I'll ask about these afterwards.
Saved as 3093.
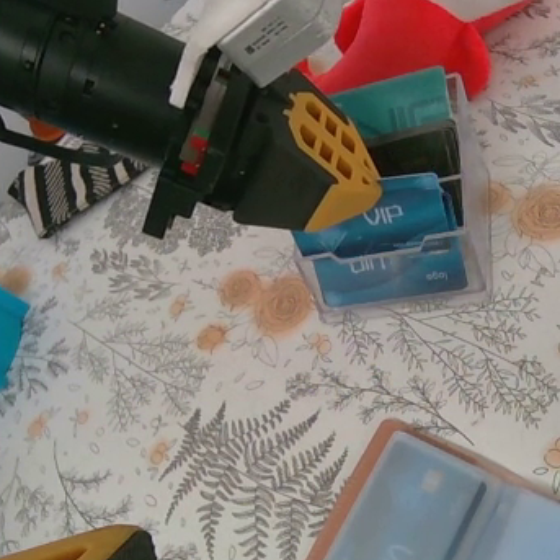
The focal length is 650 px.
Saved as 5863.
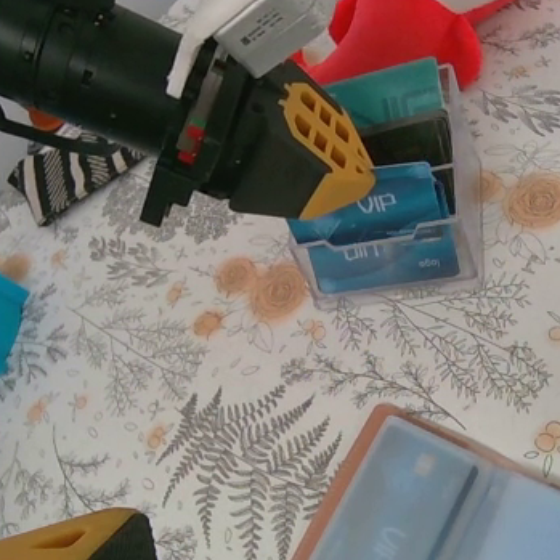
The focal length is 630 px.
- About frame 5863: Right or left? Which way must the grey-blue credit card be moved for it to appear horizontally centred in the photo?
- left
